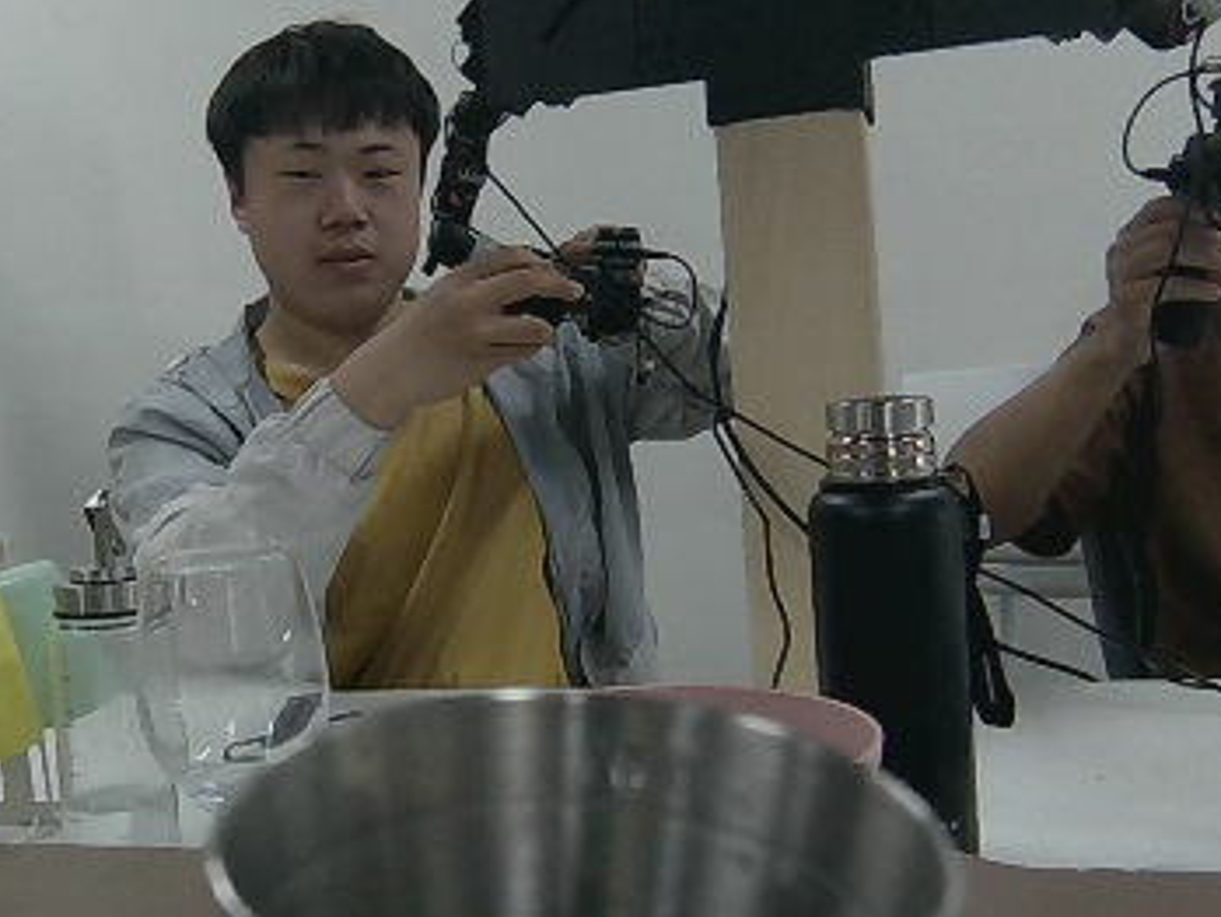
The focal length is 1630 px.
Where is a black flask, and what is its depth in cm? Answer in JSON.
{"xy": [890, 596], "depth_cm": 74.3}
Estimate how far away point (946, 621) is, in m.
0.744
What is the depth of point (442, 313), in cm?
111.4
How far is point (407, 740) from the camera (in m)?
0.300
